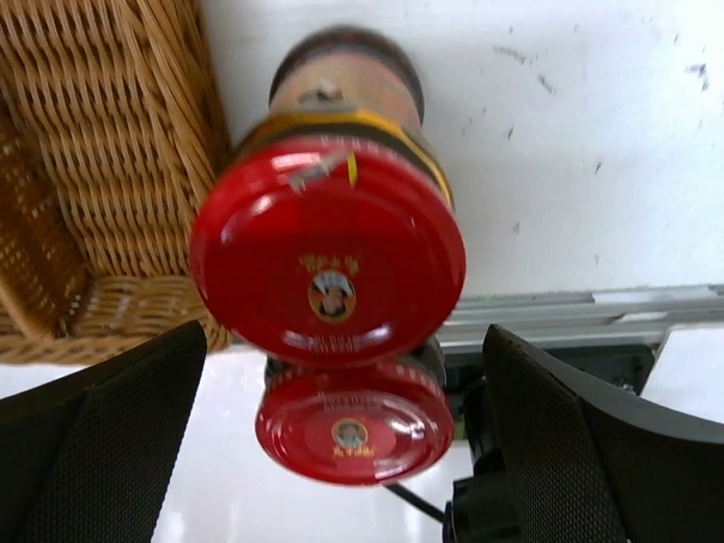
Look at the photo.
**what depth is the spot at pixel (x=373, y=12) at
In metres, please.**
0.195

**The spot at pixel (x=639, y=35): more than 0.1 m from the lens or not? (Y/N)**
Y.

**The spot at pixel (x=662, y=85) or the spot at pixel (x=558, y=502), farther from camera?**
spot at pixel (x=662, y=85)

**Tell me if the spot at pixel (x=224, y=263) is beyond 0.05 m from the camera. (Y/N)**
Y.

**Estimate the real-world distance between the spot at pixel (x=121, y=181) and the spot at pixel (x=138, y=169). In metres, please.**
0.012

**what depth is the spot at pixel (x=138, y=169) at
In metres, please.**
0.230

